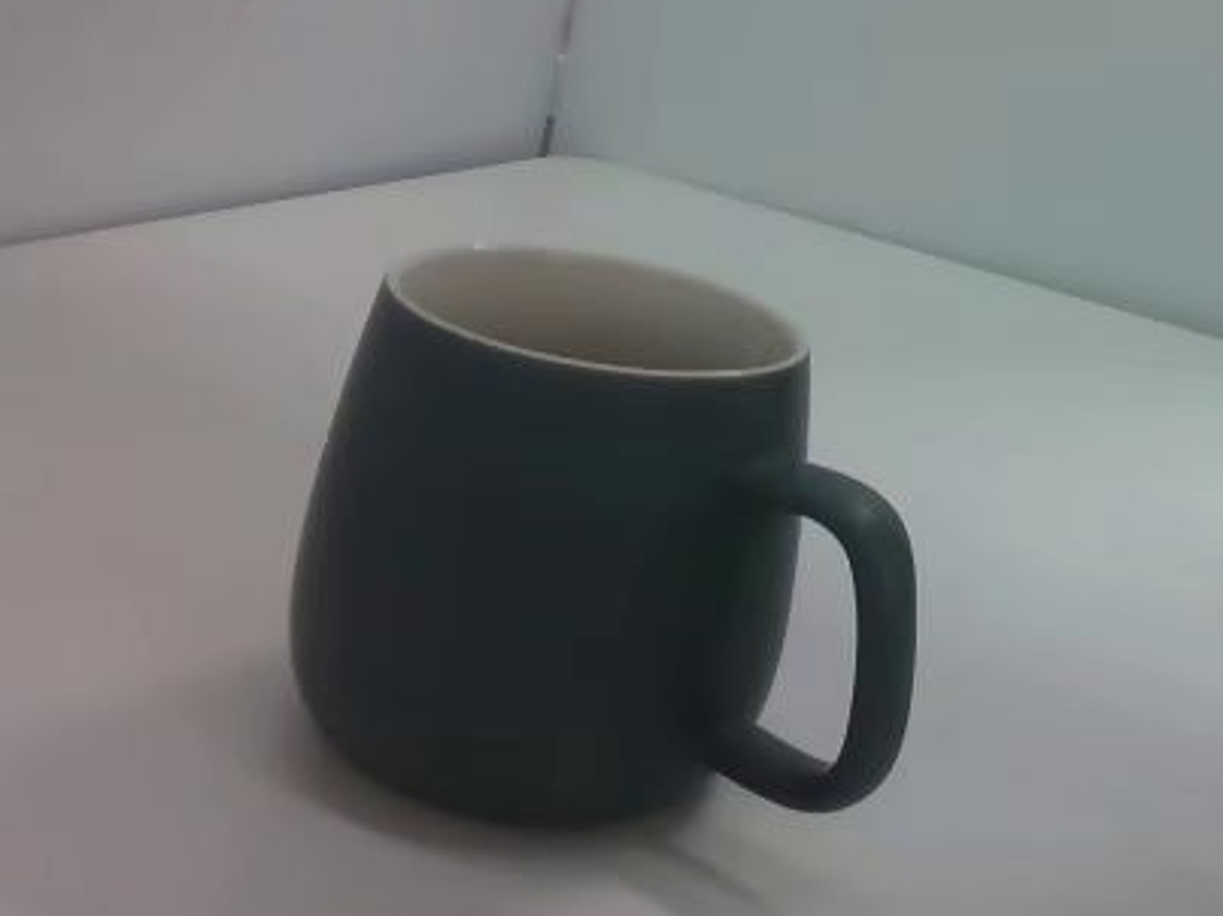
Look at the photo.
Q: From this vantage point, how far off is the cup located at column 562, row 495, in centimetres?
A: Roughly 31.5cm from the viewpoint.
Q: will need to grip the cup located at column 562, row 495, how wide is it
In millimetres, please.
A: 111mm, roughly.
